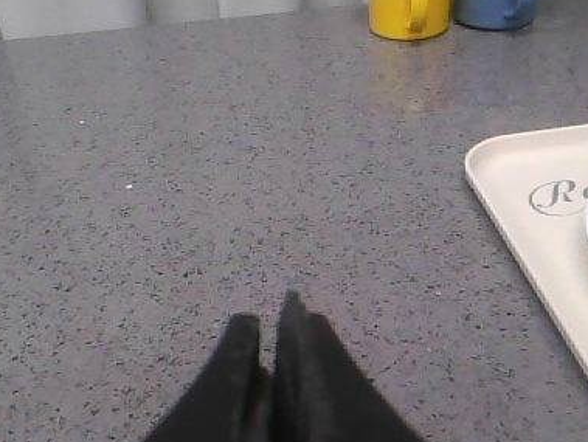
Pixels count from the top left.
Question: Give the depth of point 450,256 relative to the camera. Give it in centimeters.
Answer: 38.9 cm.

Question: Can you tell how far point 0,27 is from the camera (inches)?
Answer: 27.1 in.

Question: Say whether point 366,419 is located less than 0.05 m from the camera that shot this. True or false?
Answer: False.

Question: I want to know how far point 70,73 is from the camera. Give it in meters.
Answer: 0.619 m.

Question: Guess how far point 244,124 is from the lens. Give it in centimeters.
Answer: 52.4 cm.

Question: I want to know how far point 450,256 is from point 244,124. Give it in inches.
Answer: 7.7 in.

